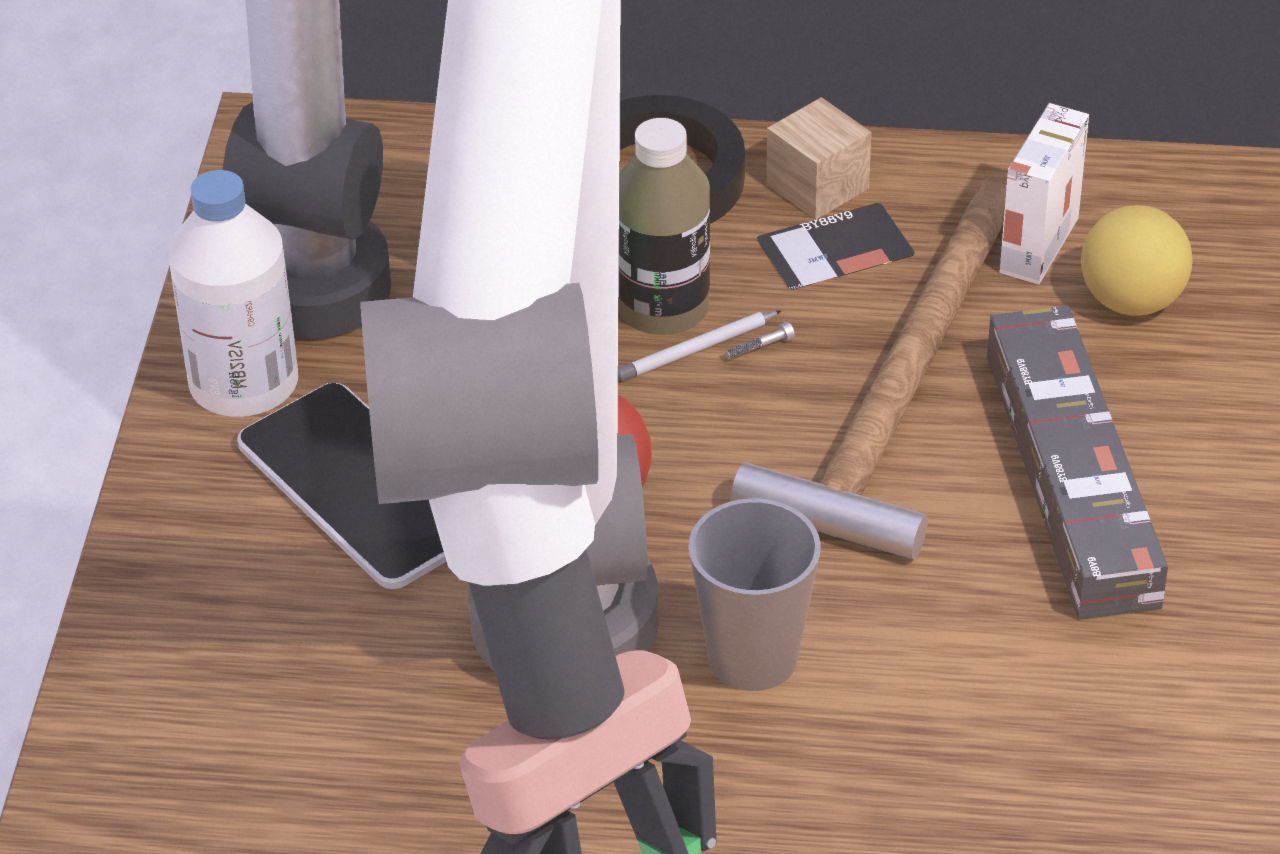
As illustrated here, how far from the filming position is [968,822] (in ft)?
5.660

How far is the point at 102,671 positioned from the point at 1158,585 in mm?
585

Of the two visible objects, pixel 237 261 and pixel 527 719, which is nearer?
pixel 527 719

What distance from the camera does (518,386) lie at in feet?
4.109

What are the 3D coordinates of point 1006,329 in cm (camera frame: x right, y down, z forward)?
(21.7, -5.8, 194.2)

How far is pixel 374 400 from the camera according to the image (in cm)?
124.9

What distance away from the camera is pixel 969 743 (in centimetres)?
176.3

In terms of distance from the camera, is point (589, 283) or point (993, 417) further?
point (993, 417)

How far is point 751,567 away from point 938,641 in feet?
0.373

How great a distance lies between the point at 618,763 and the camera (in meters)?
1.354

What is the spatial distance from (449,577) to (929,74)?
79.4 centimetres

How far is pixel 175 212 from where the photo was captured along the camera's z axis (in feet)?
11.318

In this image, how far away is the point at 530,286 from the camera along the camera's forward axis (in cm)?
127.0

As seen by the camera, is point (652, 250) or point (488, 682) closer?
point (488, 682)

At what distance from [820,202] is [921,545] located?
0.956ft

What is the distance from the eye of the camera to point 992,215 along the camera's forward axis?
203.5 cm

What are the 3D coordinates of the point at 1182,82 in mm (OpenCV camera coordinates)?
(408, -259, 2468)
